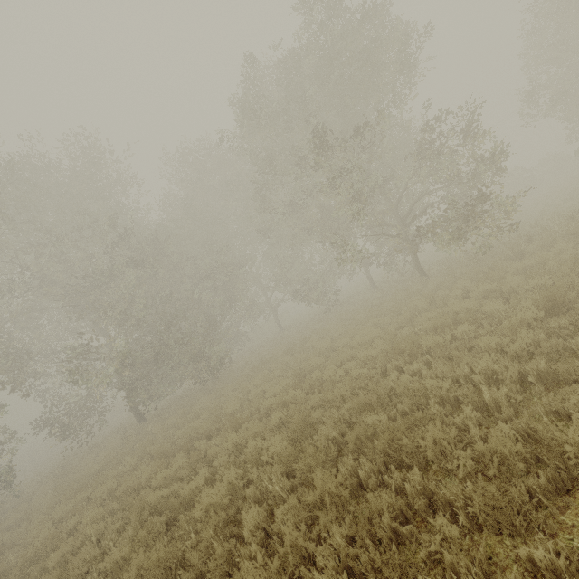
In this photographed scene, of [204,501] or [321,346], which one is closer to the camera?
[204,501]

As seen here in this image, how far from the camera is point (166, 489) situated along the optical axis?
7.00m

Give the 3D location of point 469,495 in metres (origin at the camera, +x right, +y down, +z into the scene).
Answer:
(2.06, 2.35, 3.30)

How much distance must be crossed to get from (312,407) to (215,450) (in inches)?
117

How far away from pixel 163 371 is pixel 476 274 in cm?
2027

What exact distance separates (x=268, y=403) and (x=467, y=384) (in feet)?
19.2

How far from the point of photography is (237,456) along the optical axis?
7523mm

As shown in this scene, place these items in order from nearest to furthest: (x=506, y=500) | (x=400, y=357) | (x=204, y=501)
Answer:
1. (x=506, y=500)
2. (x=204, y=501)
3. (x=400, y=357)

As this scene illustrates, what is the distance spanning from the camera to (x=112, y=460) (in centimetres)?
1287

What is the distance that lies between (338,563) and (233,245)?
20801 mm

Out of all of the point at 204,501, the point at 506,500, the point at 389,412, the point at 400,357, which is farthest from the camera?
the point at 400,357

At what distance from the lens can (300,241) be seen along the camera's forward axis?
750 inches

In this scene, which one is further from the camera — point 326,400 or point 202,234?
point 202,234

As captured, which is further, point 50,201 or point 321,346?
point 50,201

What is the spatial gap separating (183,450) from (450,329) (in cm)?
918

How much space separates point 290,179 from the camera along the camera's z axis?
17891 millimetres

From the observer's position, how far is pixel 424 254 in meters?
26.6

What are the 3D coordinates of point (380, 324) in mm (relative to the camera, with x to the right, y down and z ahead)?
(3872, 1483, 12328)

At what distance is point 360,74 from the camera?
13070mm

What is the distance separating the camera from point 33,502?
44.3ft

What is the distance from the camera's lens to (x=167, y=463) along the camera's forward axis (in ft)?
31.1

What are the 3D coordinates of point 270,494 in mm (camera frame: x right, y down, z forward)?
(-367, 3865, 5461)
